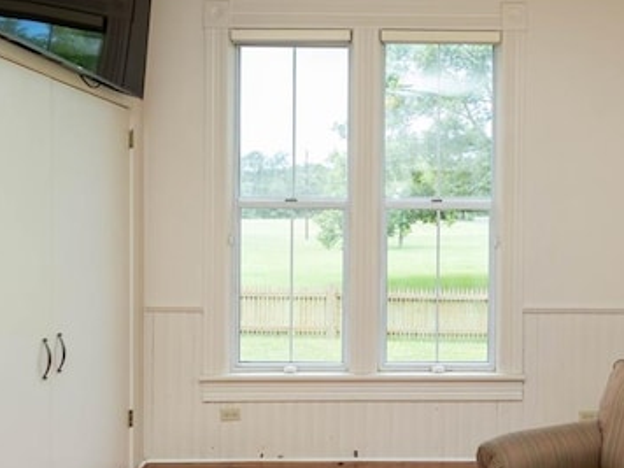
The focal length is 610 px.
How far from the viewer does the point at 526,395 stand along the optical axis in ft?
10.9

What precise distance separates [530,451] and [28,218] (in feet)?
6.68

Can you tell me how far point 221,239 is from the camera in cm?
351

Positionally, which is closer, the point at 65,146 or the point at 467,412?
the point at 65,146

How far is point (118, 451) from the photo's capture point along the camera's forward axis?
3310 mm

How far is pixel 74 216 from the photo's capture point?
9.36ft

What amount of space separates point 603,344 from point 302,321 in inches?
67.1

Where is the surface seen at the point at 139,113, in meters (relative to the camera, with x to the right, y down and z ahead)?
(-0.91, -0.65, 3.48)

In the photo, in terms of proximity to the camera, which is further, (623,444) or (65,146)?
(65,146)

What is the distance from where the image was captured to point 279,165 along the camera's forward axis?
11.7 ft

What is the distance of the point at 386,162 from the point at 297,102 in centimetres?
61

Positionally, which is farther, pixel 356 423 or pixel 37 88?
pixel 356 423

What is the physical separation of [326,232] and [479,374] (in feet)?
3.83

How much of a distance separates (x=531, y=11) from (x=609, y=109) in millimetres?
698

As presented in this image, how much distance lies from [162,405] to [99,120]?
5.19 ft

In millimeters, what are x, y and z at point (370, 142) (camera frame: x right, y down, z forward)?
(331, -507, 3387)

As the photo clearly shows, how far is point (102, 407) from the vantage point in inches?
123

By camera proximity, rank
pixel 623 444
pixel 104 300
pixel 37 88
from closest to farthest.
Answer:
pixel 623 444
pixel 37 88
pixel 104 300

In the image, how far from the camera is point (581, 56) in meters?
3.22

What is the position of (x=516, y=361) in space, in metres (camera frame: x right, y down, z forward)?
(1.14, 0.71, 3.31)

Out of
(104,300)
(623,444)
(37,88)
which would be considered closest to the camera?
(623,444)

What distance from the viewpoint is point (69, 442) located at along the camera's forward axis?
2.84 metres

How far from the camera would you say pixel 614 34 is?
3.19 metres
